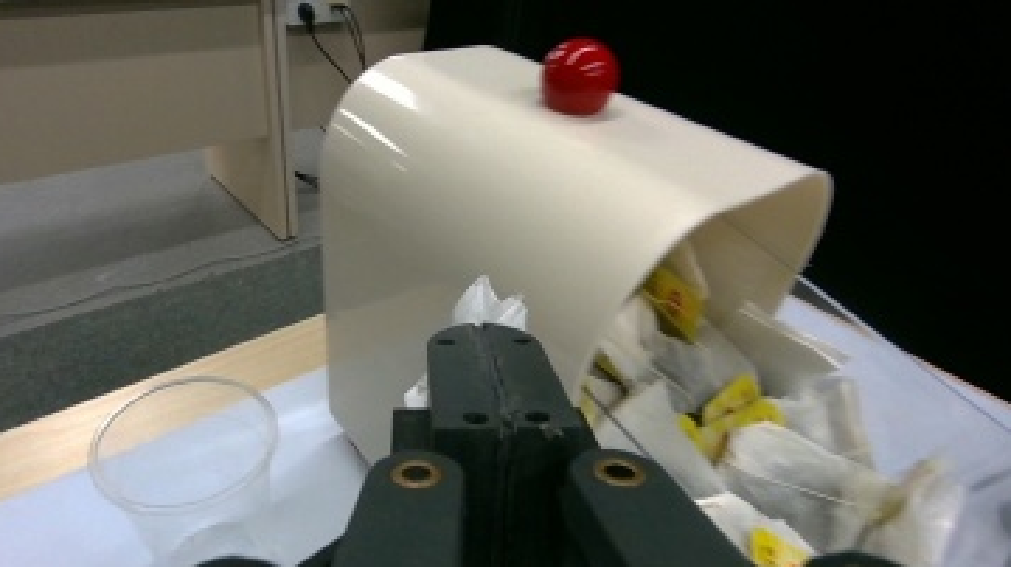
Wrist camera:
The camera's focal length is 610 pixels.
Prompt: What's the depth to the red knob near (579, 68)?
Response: Around 20.1 cm.

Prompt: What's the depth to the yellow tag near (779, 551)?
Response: Around 19.1 cm.

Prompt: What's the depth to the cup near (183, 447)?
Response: Around 27.6 cm.

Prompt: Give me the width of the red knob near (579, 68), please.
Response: Around 2.5 cm.

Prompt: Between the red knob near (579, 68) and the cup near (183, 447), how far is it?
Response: Around 22.6 cm.

